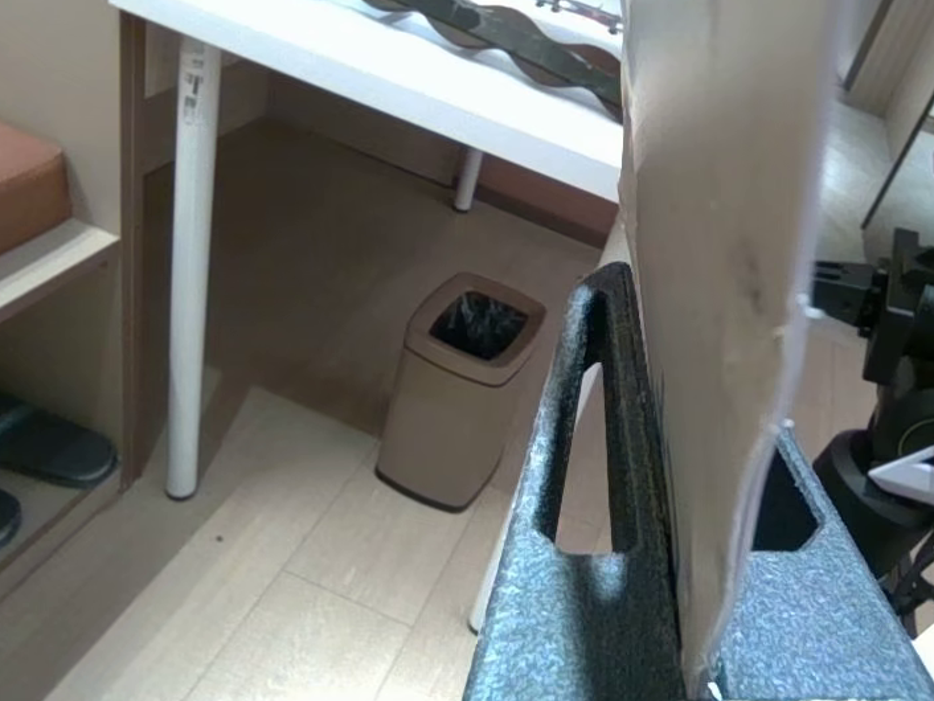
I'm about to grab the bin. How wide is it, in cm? Approx. 17.3cm
